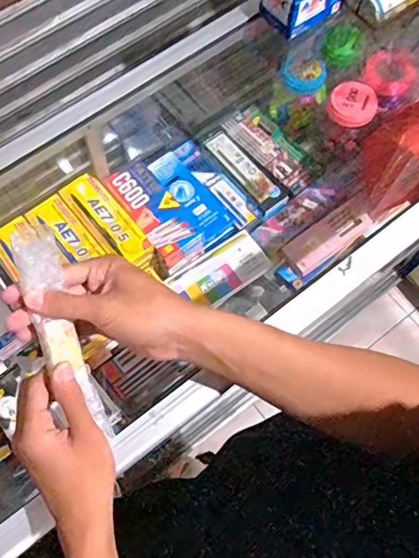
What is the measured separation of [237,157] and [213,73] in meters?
0.199

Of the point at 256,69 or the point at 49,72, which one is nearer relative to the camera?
the point at 256,69

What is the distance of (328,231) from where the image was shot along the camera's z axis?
0.748 m

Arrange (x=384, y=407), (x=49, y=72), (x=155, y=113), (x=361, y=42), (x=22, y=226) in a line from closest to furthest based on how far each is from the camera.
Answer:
(x=384, y=407), (x=22, y=226), (x=361, y=42), (x=155, y=113), (x=49, y=72)

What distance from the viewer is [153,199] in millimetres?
663

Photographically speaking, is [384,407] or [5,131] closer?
[384,407]

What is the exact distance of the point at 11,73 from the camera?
0.885 m

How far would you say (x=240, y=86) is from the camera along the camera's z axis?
0.818 metres

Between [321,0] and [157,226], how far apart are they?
1.099 ft

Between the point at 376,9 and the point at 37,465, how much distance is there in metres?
0.617

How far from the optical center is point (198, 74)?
0.848 m

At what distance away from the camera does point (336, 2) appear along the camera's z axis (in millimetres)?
604

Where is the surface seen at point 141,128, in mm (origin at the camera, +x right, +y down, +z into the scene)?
(-113, -245, 768)

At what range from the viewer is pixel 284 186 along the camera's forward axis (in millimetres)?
758

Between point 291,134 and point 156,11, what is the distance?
17.45 inches

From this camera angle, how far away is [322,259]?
2.354 feet

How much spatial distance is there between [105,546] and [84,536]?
2.0 centimetres

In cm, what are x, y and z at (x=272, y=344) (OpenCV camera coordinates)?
(5.1, 5.5, 39.7)

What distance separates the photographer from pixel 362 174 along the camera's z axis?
2.487ft

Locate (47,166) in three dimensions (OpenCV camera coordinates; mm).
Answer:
(-235, -164, 671)

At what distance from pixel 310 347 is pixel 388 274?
3.761 feet

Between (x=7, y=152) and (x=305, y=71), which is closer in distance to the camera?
(x=305, y=71)

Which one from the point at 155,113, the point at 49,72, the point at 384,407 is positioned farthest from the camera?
the point at 49,72
